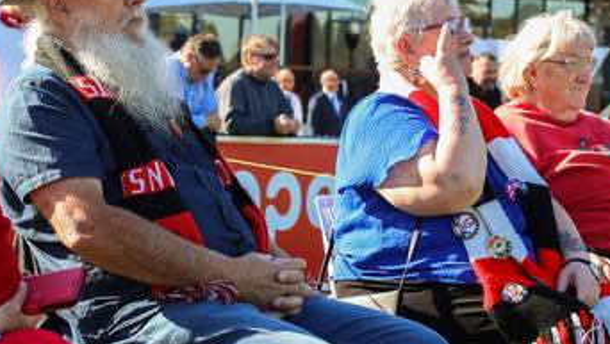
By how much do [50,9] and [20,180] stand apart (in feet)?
2.22

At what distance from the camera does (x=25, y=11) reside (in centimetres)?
695

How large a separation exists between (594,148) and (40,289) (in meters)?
3.12

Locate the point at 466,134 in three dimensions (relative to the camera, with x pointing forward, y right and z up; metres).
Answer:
(7.29, 0.41, 0.10)

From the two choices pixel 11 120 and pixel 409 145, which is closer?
pixel 11 120

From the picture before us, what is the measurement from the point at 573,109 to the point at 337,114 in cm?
2112

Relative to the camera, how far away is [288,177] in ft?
47.5

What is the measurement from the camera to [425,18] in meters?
7.90

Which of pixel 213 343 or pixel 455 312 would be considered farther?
pixel 455 312

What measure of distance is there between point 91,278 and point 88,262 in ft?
0.14

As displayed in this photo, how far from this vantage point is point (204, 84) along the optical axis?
69.7 ft

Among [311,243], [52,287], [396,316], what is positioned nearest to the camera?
[52,287]

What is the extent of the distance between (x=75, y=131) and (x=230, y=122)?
15285mm

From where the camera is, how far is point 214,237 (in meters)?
6.58

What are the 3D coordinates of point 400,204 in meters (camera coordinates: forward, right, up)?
(7.41, 0.25, -0.08)

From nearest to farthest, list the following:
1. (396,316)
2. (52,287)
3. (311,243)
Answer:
(52,287) < (396,316) < (311,243)

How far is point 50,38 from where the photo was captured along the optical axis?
661 cm

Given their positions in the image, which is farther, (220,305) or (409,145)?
(409,145)

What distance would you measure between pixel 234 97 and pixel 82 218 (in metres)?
15.5

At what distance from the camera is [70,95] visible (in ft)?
20.7

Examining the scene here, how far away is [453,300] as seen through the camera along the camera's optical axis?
7457 millimetres

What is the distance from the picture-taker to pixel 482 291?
7.46m

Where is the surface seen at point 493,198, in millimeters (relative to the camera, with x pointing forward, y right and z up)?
(7575, 498, -71)
